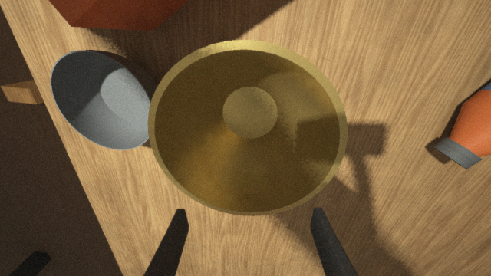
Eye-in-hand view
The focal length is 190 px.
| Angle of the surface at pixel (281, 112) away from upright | 42 degrees |
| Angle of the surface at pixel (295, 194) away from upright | 9 degrees |
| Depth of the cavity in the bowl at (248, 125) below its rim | 7.1 cm |
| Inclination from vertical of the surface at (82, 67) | 22 degrees |
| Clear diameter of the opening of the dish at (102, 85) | 9.0 cm |
